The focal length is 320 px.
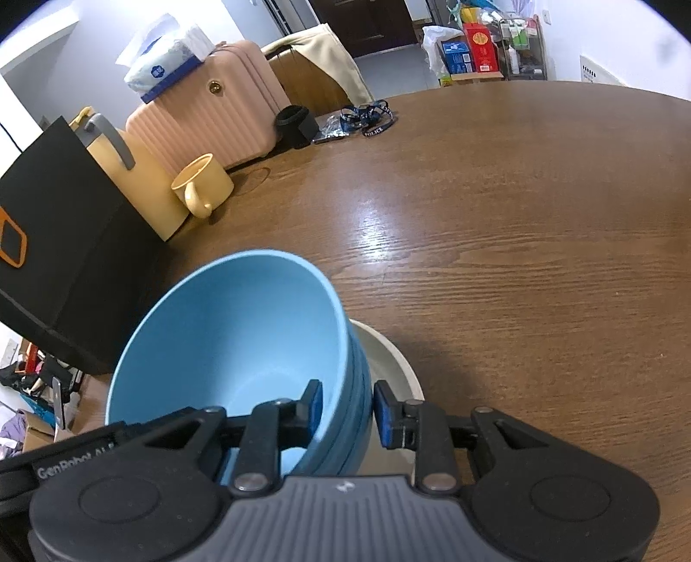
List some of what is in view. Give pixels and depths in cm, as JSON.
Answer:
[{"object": "single mug", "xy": [203, 184], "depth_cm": 47.4}, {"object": "plate", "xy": [389, 359], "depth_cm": 21.5}]

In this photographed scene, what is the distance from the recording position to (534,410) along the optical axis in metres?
0.185

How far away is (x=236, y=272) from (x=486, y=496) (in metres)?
0.159

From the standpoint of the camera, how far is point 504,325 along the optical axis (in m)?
0.226

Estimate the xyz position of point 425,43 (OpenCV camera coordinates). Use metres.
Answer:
(0.522, -1.794, 1.538)

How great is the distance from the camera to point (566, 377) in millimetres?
186

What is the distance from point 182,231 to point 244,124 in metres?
0.229

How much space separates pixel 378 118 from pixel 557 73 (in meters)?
1.625

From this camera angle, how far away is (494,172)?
1.039ft

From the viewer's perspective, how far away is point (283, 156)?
20.74 inches

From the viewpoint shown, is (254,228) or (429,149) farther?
(254,228)

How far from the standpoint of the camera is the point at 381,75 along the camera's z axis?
282.4cm

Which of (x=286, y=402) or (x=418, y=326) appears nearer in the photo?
(x=286, y=402)

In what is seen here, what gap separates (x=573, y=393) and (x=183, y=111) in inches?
26.73

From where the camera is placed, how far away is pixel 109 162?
1.226 ft

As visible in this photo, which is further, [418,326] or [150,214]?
[150,214]

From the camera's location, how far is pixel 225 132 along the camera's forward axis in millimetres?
494

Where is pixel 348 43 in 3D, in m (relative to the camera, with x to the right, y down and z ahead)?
(0.017, -3.808, 3.374)
